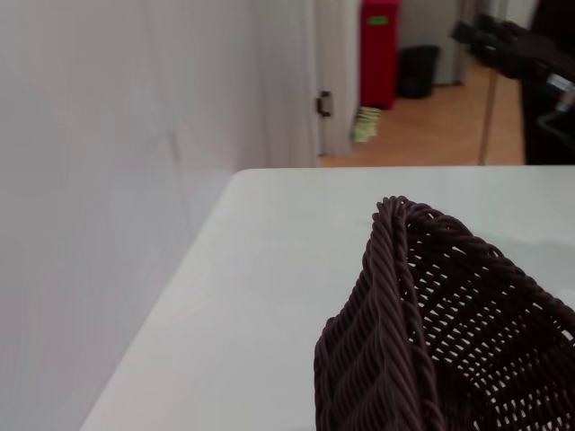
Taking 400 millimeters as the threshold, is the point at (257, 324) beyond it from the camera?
Yes.
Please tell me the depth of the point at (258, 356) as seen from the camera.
604 millimeters.
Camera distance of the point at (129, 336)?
625 millimeters.
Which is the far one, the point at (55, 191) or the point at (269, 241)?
The point at (269, 241).
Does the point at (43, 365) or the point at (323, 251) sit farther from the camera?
The point at (323, 251).
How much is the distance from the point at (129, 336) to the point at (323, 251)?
283 millimeters.
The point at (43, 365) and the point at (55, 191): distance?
149 millimeters.
